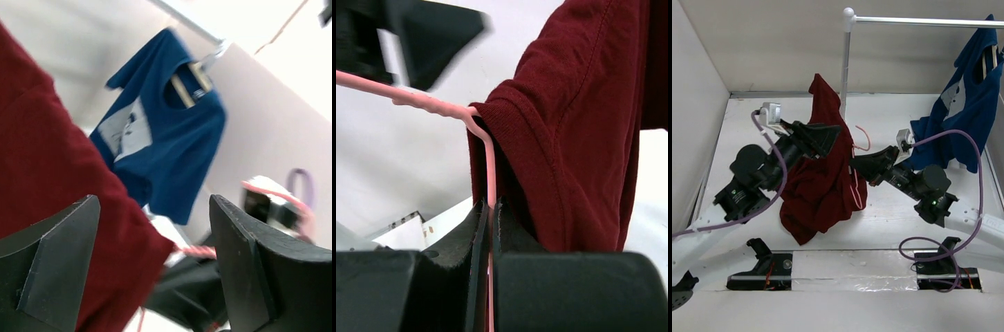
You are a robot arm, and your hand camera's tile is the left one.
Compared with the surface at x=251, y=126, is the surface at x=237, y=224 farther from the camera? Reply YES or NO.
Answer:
NO
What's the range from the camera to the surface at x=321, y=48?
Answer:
137.4 centimetres
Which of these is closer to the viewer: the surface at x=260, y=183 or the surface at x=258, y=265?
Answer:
the surface at x=258, y=265
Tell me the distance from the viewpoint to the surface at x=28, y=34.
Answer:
61.2 centimetres
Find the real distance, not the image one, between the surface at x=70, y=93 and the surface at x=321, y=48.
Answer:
126.8 centimetres
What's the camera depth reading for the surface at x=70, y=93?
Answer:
82.6 centimetres
